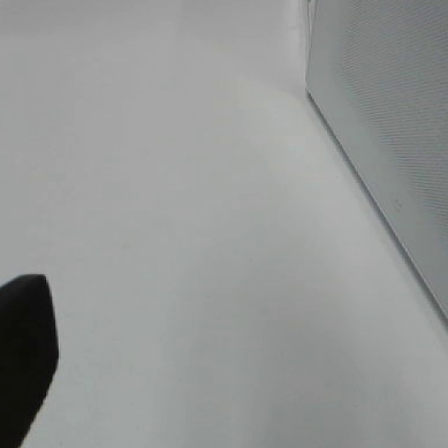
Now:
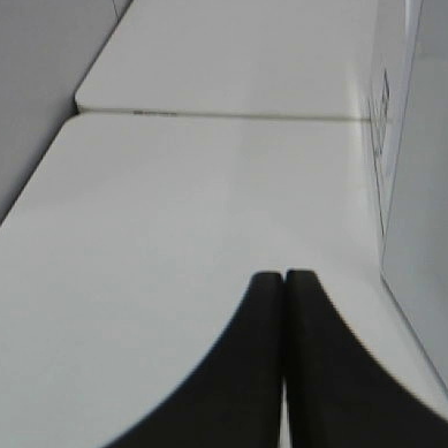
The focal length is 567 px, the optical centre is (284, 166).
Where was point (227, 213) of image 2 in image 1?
[175, 46]
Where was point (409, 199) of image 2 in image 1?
[328, 14]
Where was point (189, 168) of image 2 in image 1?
[139, 9]
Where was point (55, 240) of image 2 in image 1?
[18, 62]
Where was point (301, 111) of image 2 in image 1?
out of view
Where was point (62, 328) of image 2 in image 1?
[32, 127]
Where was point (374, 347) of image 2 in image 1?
[297, 143]
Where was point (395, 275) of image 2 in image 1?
[317, 88]
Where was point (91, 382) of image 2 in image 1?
[62, 164]
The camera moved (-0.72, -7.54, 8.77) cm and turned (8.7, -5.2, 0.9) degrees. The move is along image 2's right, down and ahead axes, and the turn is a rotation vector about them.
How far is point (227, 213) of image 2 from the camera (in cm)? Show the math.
In image 1: (175, 46)
Lens distortion: small
Without the rotation = (175, 46) rotated by (-8.7, 5.2, -0.9) degrees = (228, 136)
Shift in y = 136 - 213 = -77 px
Pixels from centre = 136 - 166 = -30 px
Depth = (focal length · move down - pixels from centre · move ahead) / shift = (567 · (-7.54) - (-30) · 8.77) / (-77) = (-4275.18 - (-263.1)) / (-77) = -4012.08 / (-77) = 52.1 cm
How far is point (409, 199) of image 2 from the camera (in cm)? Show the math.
In image 1: (328, 14)
Lens distortion: small
Without the rotation = (328, 14) rotated by (-8.7, 5.2, -0.9) degrees = (377, 101)
Shift in y = 101 - 199 = -98 px
Pixels from centre = 101 - 166 = -65 px
Depth = (focal length · move down - pixels from centre · move ahead) / shift = (567 · (-7.54) - (-65) · 8.77) / (-98) = (-4275.18 - (-570.05)) / (-98) = -3705.13 / (-98) = 37.8 cm
